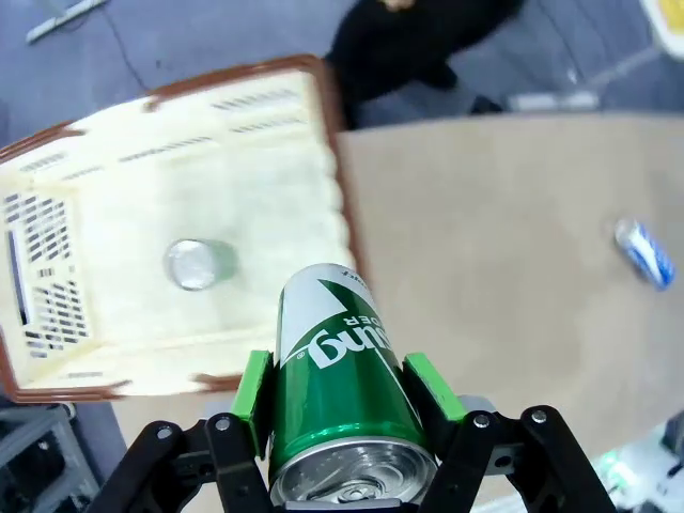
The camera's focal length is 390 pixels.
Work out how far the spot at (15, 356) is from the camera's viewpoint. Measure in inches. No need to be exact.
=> 12 in
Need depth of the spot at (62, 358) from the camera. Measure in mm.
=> 383 mm
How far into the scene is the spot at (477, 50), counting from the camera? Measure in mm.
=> 1320 mm
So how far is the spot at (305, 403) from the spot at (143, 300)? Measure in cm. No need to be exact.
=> 45 cm
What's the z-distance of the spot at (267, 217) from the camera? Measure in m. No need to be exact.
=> 0.48 m
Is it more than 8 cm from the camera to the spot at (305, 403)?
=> yes
